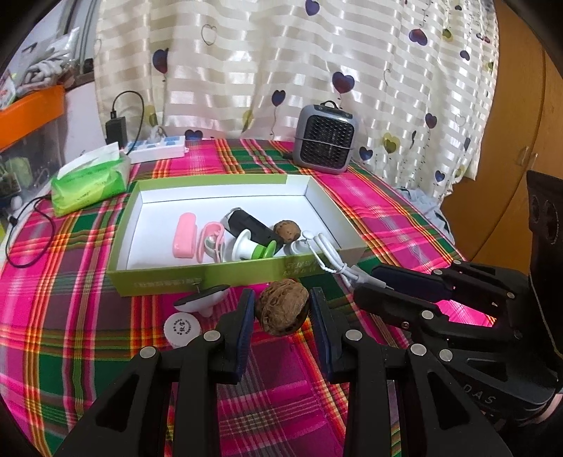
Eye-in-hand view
How much depth separates the walnut @ (x=282, y=307) from the black gadget @ (x=246, y=223)?
Answer:
Depth difference is 11.8 cm.
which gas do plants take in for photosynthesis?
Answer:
carbon dioxide
Report the depth value at the spot at pixel (x=401, y=297).
Answer:
I'd estimate 10.3 cm.
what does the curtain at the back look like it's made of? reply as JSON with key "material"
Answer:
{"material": "fabric"}
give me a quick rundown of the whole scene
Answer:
A black gripper reaches in from the right over a table with a bright plaid cloth, with a brown, wrinkled, roundish object between its fingers. Behind it is a white tray with a green rim holding a few small items, and a small grey boxy device stands near the back. A pale curtain with hearts on it hangs behind the table.
Please estimate how far the walnut @ (x=282, y=307) lies from the green box @ (x=211, y=278).
Answer:
My estimate is 8.5 cm.
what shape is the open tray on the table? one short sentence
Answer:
The tray is rectangular.
